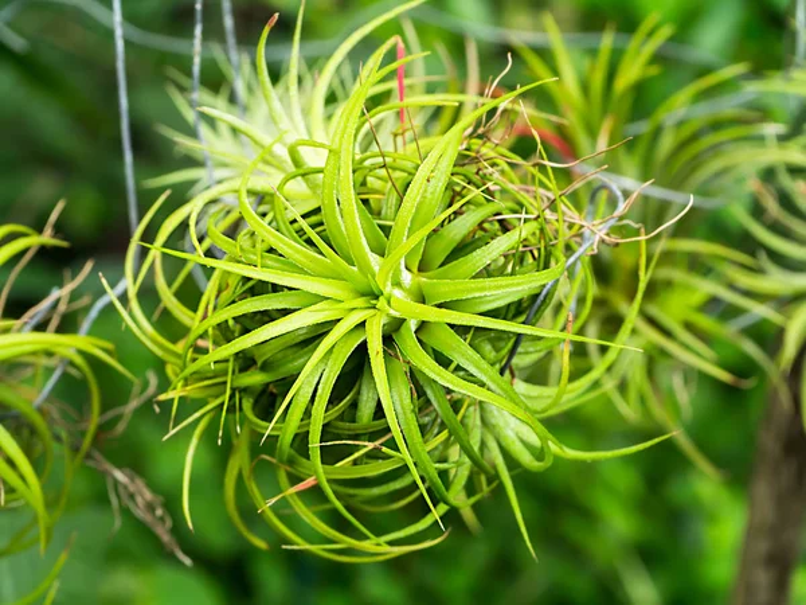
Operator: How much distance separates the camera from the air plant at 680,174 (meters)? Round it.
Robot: The camera is separated from the air plant at 680,174 by 0.52 m.
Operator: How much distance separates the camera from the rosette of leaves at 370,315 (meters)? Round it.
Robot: The camera is separated from the rosette of leaves at 370,315 by 0.31 m.
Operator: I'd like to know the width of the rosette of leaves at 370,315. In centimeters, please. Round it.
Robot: From the image, the width of the rosette of leaves at 370,315 is estimated at 16 cm.
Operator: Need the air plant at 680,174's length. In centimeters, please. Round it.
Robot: Judging from the image, the air plant at 680,174 is about 19 cm long.
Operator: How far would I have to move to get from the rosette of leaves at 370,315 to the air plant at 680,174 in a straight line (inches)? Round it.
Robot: From the rosette of leaves at 370,315 to the air plant at 680,174 it is 10 in.
